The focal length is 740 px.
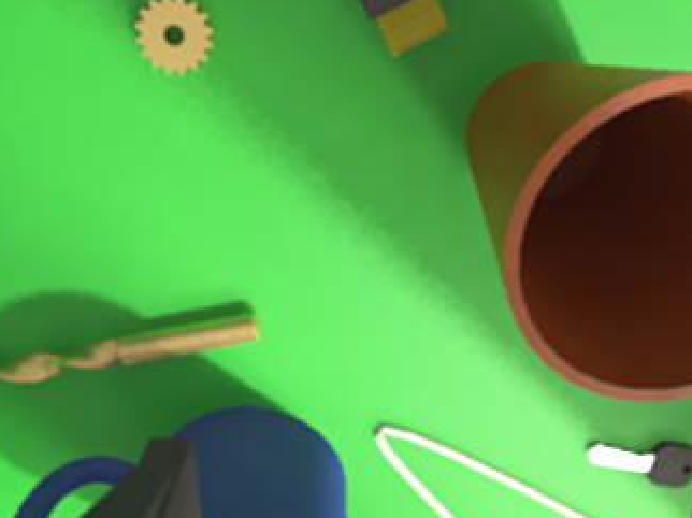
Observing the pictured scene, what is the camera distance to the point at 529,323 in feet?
0.501

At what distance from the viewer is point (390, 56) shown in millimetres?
243

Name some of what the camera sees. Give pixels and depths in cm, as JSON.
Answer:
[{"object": "gear", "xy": [162, 39], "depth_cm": 23.3}, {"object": "key", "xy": [654, 461], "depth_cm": 29.9}, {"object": "cup", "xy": [658, 220], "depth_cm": 20.8}]

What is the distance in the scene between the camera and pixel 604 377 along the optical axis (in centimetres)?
16.0

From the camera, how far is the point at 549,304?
0.183 meters

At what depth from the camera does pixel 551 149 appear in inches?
5.48

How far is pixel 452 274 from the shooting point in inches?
10.70

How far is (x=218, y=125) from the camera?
0.823 feet

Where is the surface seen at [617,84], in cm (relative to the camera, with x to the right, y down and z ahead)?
(5.4, -3.4, 14.5)

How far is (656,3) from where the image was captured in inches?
9.36
